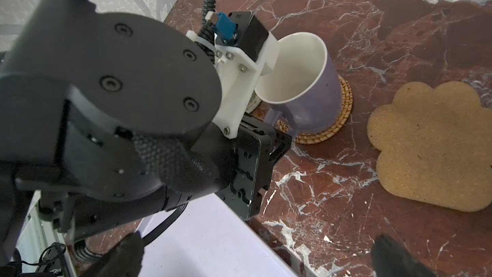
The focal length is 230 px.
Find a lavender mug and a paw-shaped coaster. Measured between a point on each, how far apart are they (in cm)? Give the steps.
Lavender mug: at (310, 97), depth: about 22.7 cm
Paw-shaped coaster: at (442, 146), depth: about 22.5 cm
Difference across the image: about 13.6 cm
Depth difference = 22.7 - 22.5 = 0.2 cm
Straight-line distance = sqrt(difference across the image^2 + depth difference^2) = sqrt(13.6^2 + 0.2^2) = 13.6 cm
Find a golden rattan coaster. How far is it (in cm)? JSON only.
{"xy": [338, 121], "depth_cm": 28.9}
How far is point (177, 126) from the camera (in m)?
0.082
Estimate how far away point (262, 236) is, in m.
0.285
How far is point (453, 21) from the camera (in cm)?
27.4
